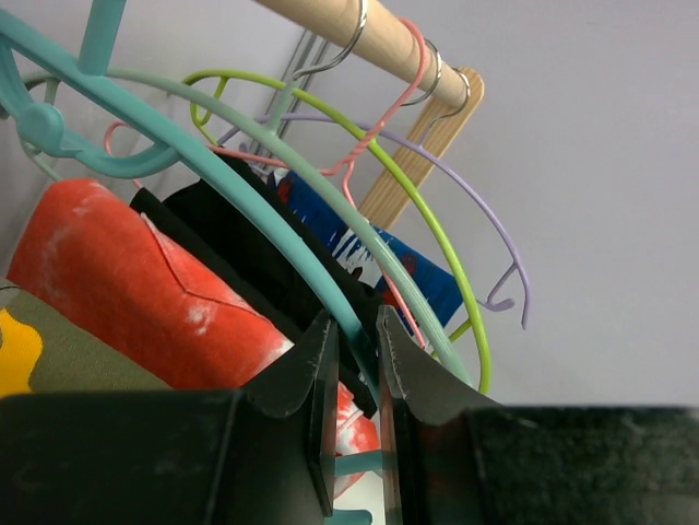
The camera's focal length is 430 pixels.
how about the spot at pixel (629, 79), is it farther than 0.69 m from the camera Nope
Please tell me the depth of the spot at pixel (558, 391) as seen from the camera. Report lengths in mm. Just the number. 592
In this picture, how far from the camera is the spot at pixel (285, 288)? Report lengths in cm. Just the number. 37.0
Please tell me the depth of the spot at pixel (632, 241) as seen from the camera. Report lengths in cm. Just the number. 52.3
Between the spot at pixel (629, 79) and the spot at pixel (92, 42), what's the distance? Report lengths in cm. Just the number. 57.0
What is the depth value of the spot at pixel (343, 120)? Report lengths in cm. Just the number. 34.0
